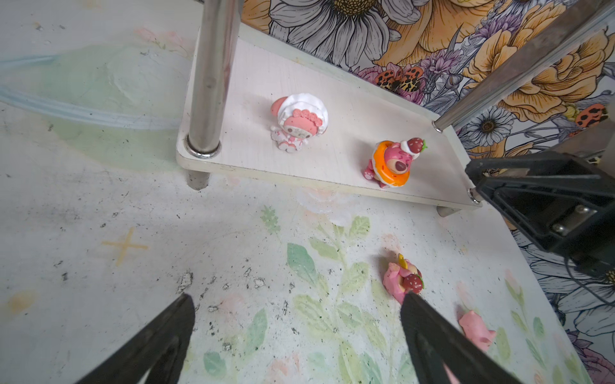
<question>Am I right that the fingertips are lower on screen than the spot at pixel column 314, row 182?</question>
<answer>yes</answer>
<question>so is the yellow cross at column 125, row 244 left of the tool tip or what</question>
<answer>yes</answer>
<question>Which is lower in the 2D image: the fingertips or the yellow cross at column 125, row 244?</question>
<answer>the fingertips</answer>
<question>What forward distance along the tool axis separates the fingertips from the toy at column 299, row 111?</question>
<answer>14.1 cm</answer>
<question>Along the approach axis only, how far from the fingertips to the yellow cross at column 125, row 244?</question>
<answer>8.9 cm</answer>
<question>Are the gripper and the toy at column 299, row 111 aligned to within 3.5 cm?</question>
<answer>no</answer>
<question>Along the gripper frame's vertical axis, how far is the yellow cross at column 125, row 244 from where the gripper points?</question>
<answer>down 4.2 cm</answer>
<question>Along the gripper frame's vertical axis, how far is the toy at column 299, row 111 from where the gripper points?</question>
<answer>up 5.6 cm</answer>
